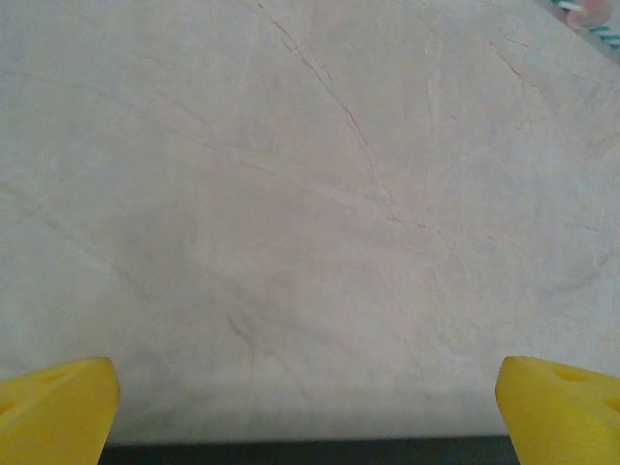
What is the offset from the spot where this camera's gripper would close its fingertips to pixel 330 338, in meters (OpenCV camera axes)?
(0.011, 0.010, 0.071)

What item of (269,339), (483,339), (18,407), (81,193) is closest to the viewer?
(18,407)

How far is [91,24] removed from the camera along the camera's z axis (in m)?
0.131

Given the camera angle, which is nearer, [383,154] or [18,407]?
[18,407]

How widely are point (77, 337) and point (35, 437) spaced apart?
0.069 m

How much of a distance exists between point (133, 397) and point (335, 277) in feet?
0.295

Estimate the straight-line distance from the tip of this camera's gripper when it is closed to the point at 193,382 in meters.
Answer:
0.069

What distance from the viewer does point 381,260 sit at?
0.173 meters

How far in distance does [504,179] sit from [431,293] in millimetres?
76

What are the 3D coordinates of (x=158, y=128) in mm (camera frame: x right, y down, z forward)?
(-54, -39, 139)

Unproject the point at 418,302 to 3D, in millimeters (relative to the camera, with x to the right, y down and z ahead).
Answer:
(54, 33, 181)

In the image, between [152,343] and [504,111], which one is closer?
[152,343]

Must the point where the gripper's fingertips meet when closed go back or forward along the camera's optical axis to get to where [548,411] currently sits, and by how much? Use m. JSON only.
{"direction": "back", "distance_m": 0.018}

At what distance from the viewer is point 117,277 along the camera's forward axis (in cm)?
13.4

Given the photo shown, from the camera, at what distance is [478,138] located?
19.6 cm

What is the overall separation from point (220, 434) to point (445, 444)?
0.362 ft

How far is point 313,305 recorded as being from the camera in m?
0.161

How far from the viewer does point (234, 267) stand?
14.9 cm

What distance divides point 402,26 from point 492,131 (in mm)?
72

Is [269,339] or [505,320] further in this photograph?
[505,320]

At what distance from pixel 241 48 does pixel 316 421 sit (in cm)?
15.7

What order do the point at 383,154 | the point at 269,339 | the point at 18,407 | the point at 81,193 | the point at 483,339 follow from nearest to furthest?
the point at 18,407 → the point at 81,193 → the point at 269,339 → the point at 383,154 → the point at 483,339

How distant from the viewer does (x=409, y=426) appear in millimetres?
179

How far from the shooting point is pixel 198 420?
14.4 centimetres

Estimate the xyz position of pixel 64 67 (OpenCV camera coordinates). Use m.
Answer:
(-0.082, -0.057, 0.128)

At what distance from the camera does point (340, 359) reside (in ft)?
0.543

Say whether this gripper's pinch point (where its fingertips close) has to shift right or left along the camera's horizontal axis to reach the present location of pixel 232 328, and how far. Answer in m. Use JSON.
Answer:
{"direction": "left", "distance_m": 0.029}
